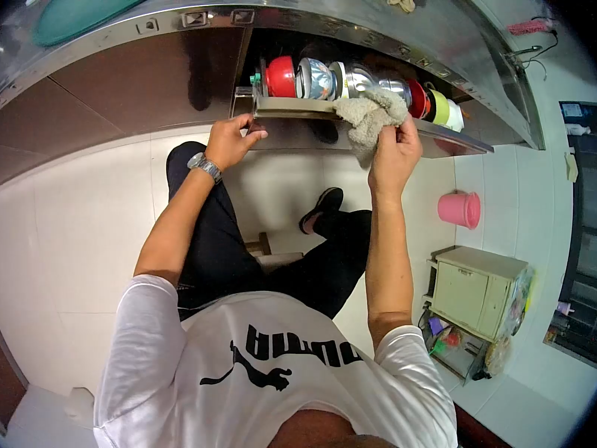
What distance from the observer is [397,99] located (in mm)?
241

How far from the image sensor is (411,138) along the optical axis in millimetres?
261

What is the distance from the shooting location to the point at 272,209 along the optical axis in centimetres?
103.8

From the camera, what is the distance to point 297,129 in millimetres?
1077

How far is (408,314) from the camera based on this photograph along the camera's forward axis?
363 mm

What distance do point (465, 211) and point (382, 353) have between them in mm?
1386

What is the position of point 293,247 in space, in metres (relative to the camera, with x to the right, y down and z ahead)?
(-0.022, 0.100, 0.983)

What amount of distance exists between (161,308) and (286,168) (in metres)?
0.89

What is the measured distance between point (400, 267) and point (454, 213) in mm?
1347

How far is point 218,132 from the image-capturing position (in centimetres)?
36.1

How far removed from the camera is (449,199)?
1345 mm

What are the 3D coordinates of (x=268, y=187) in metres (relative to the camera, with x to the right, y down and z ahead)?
(-0.135, -0.167, 1.028)

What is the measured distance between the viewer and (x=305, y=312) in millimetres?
386

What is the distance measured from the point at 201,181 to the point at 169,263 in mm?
150

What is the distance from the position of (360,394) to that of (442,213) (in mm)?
1558

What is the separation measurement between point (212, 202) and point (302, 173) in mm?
677

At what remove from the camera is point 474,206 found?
1.26 metres

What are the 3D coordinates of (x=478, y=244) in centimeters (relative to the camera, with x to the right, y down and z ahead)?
(141.0, 14.2, 136.9)
